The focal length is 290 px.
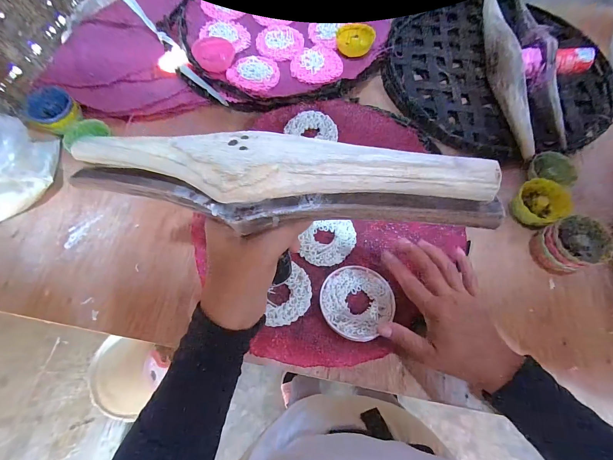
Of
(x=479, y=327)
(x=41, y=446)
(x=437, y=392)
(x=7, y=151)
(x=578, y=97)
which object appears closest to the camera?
(x=479, y=327)

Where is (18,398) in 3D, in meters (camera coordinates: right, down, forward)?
(-0.640, 0.373, 0.651)

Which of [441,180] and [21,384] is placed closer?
[441,180]

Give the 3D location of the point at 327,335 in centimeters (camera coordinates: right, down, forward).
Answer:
(2.4, 12.2, 34.0)

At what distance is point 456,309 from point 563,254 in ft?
0.52

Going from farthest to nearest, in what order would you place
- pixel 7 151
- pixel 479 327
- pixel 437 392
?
pixel 7 151
pixel 437 392
pixel 479 327

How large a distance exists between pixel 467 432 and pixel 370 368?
1.05m

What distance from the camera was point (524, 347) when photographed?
0.35 meters

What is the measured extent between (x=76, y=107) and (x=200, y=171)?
0.42m

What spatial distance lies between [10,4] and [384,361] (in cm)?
94.8

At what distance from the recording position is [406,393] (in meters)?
0.33

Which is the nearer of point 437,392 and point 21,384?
point 437,392

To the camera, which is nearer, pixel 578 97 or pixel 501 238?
pixel 501 238

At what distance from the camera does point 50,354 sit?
0.71 metres

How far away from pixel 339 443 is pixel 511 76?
1.719 feet

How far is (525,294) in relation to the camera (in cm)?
37.0

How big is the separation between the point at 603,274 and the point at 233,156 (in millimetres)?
480

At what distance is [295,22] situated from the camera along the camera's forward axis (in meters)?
0.51

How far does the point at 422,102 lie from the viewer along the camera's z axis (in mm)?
467

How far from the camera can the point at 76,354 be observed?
30.54 inches

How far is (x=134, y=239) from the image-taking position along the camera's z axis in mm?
401

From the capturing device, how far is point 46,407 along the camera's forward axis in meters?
0.72

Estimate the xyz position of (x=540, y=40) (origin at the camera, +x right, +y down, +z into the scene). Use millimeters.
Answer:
(344, -278, 430)
